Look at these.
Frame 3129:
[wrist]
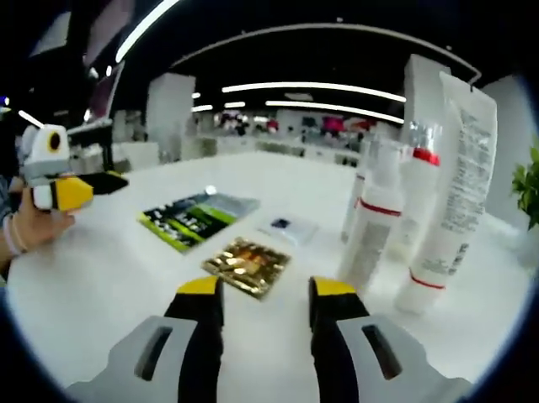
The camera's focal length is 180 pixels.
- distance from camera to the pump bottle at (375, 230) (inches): 3.6
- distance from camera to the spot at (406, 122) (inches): 72.4
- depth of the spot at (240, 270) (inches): 5.9
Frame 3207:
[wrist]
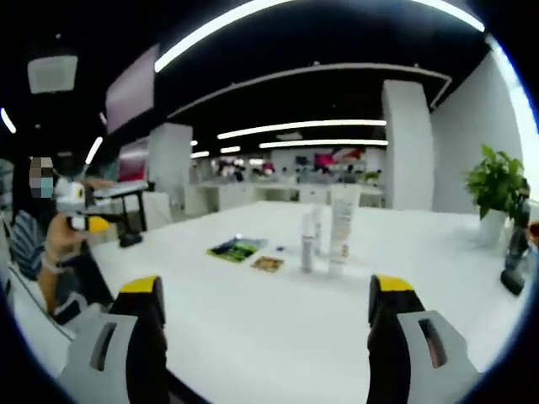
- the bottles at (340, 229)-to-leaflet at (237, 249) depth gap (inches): 6.5
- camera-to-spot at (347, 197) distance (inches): 12.0
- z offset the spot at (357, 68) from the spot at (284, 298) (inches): 60.0
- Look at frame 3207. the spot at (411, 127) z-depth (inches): 71.3
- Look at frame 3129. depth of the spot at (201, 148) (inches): 119.7
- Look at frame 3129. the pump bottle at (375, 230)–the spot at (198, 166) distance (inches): 22.1
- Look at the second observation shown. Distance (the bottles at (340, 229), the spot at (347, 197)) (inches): 2.4
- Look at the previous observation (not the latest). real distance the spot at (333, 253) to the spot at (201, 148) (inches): 129.7
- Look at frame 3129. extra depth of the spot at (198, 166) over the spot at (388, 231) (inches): 18.3
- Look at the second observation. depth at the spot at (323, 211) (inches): 37.8
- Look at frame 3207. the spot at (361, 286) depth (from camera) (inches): 11.0
